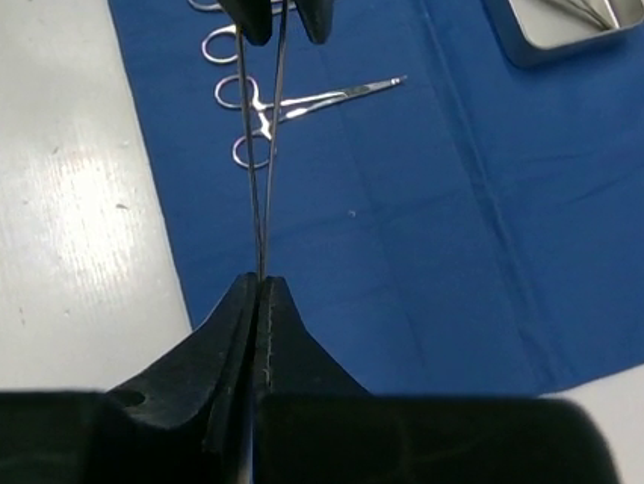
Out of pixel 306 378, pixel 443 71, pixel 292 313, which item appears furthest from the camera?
pixel 443 71

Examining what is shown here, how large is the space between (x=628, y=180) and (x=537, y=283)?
0.316ft

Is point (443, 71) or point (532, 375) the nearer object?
point (532, 375)

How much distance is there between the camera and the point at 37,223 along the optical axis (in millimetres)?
367

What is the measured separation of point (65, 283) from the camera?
363 mm

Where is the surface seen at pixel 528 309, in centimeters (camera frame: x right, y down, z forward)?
(13.0, 4.2, 38.7)

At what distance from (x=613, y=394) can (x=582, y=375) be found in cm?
2.2

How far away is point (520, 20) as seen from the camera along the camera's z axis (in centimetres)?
41.9

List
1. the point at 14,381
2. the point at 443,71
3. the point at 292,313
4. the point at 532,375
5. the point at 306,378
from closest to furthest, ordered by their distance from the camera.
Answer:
the point at 306,378 < the point at 292,313 < the point at 14,381 < the point at 532,375 < the point at 443,71

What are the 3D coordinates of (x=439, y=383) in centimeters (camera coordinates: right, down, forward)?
(7.1, 8.7, 37.4)

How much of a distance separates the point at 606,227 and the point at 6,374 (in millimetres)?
392

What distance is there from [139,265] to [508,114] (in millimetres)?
264

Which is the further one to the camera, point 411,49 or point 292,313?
point 411,49

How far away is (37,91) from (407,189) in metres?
0.25

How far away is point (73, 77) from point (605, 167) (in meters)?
0.36

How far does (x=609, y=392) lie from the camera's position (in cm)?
38.5

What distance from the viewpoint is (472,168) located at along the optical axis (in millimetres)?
397

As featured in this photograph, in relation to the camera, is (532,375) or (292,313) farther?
(532,375)

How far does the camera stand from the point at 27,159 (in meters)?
0.37

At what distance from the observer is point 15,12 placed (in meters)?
0.39

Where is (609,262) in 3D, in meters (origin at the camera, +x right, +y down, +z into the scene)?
(0.186, 0.013, 0.397)

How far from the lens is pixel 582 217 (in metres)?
0.40

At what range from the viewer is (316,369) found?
88mm
